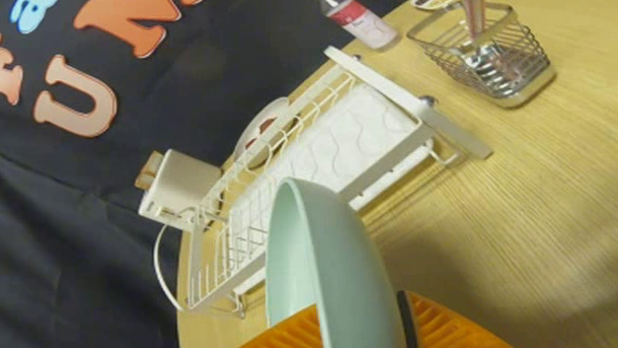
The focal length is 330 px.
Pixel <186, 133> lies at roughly 35.8 inches from the camera.
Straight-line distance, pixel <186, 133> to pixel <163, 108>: 4.4 inches.
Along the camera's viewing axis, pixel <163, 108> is 33.5 inches out.
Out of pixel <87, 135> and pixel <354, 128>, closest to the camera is pixel <354, 128>.
